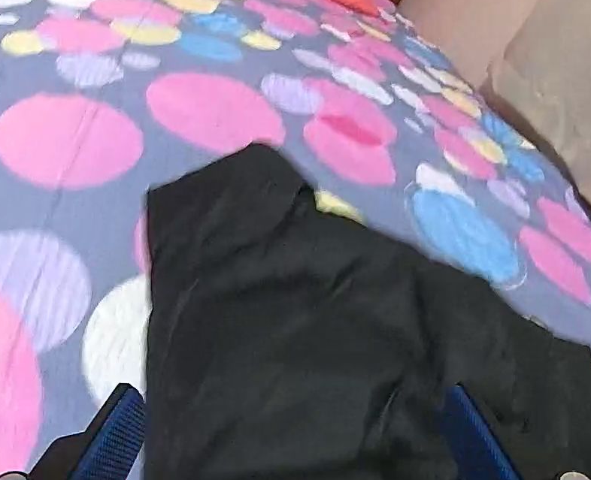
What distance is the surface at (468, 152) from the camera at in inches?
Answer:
27.3
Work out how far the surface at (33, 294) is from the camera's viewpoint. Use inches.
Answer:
9.6
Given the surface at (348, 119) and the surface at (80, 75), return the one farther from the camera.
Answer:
surface at (348, 119)
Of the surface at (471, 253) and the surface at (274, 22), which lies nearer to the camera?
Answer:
surface at (471, 253)
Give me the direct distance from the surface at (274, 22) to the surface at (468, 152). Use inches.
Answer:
16.3
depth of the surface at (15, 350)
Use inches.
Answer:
8.4
